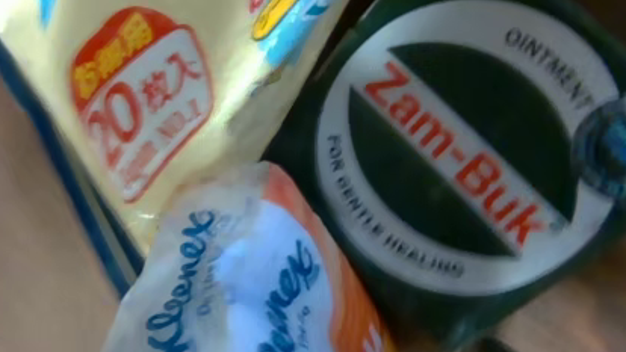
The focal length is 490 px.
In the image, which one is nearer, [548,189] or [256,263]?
[256,263]

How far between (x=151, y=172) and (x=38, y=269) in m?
0.12

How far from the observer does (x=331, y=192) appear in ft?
0.35

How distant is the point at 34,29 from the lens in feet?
0.37

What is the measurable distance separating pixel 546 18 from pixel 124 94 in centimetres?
7.9

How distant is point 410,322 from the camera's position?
10.4cm

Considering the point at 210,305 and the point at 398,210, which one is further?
the point at 398,210

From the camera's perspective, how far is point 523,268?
0.09 meters

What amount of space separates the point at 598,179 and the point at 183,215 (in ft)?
0.23

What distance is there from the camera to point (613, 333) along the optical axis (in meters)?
0.11

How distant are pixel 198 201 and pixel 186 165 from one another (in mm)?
15

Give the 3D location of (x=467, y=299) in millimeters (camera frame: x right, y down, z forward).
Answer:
(31, 25, 98)

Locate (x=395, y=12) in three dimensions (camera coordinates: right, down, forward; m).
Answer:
(0.016, -0.031, 0.097)

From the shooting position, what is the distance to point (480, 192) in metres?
0.10

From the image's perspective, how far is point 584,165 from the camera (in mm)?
88

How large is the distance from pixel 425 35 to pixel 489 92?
0.02m

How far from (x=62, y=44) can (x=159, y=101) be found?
3.3 centimetres

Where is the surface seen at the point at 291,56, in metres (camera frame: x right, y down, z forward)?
(-0.004, -0.020, 0.084)

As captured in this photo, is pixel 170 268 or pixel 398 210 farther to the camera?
pixel 398 210

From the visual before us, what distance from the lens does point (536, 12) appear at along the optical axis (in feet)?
0.29

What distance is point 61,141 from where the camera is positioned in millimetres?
170
